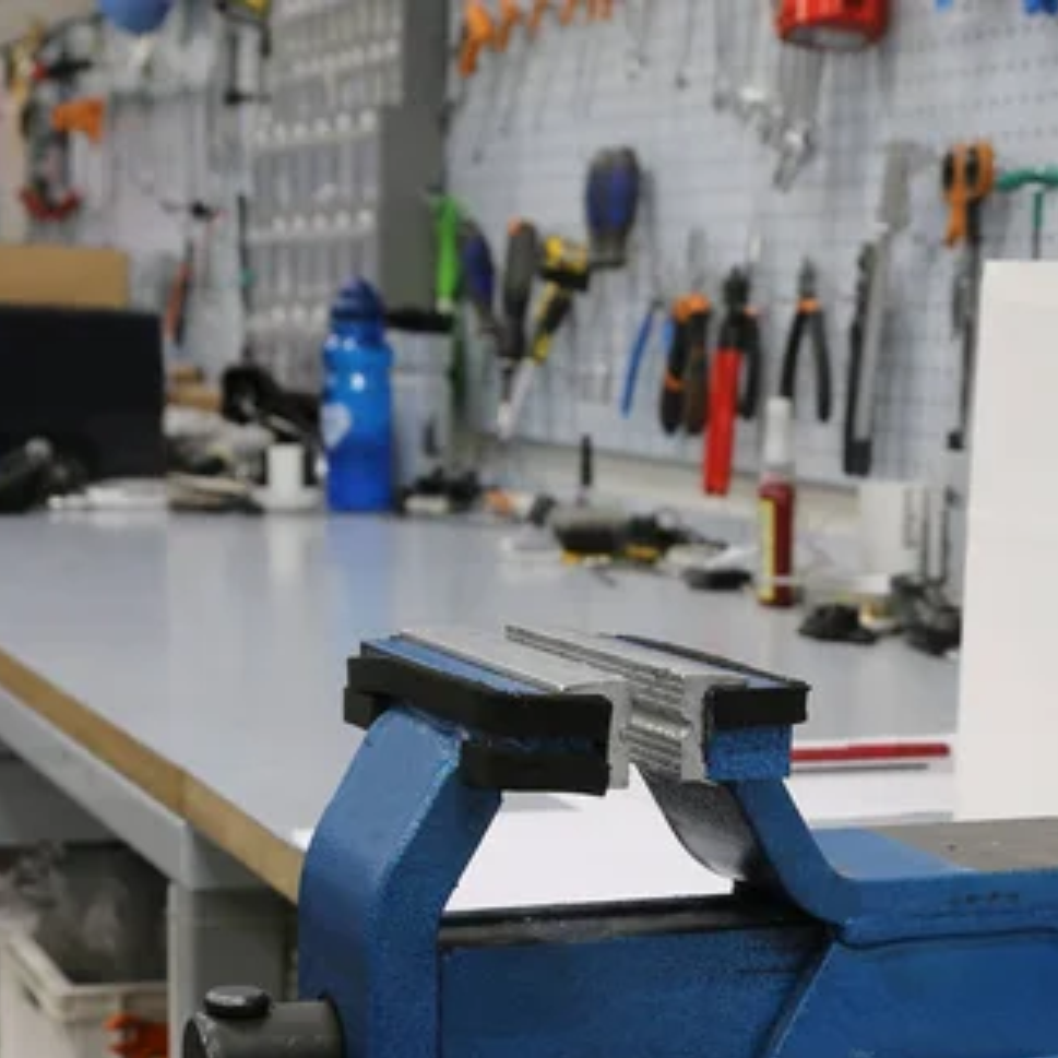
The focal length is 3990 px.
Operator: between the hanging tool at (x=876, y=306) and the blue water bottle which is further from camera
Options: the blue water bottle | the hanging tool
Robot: the blue water bottle
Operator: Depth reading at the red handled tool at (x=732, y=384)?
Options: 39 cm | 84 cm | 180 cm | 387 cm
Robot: 387 cm
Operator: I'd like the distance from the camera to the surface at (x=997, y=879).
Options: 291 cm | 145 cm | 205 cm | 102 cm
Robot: 205 cm
